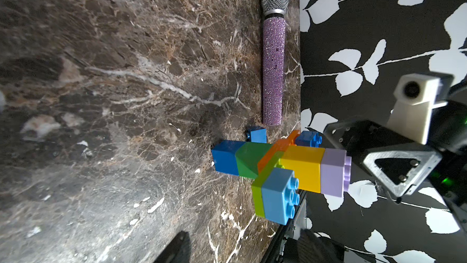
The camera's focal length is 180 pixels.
Trimming the image upward from its lower edge, which of the light blue block at (281,169) or the glittery pink microphone at (273,65) is the last to be trimmed off?
(1) the glittery pink microphone (2) the light blue block
-> 1
Which of the light blue block at (281,169) or the glittery pink microphone at (273,65) could a straight wire from the camera reach only using the longer length?
(1) the light blue block (2) the glittery pink microphone
-> 2
